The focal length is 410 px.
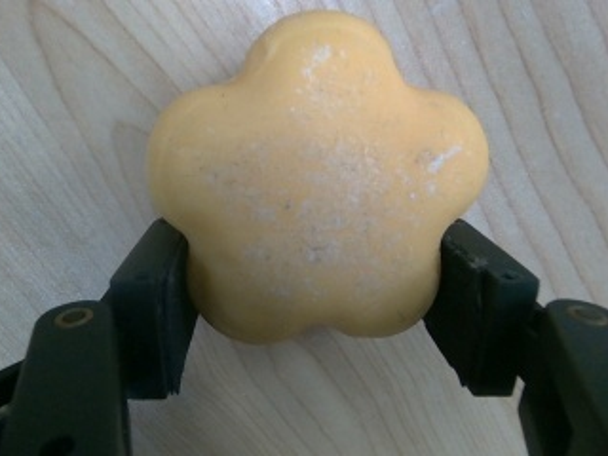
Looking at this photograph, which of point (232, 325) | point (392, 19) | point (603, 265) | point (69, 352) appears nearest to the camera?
point (69, 352)

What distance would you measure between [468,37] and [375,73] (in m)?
0.05

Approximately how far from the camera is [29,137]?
9.3cm

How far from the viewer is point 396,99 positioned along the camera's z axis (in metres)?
0.07

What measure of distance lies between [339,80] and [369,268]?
33 mm

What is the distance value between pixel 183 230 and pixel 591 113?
0.11 metres

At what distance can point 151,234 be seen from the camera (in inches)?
3.07

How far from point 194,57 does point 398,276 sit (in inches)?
2.65

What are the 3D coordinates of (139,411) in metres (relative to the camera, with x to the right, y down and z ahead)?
(-0.046, 0.051, 0.112)

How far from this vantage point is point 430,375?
0.400 feet

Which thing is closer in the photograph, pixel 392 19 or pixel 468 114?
pixel 468 114

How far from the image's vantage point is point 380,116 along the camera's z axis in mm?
69

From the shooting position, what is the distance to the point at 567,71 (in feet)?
0.35

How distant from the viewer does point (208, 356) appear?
0.11 metres

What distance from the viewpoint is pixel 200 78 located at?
3.78 inches

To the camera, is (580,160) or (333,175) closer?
(333,175)

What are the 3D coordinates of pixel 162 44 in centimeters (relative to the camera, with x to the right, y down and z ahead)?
(-3.3, -4.2, 9.3)

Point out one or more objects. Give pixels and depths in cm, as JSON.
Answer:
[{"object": "flower-shaped yellow soap", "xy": [318, 175], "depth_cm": 6.8}]
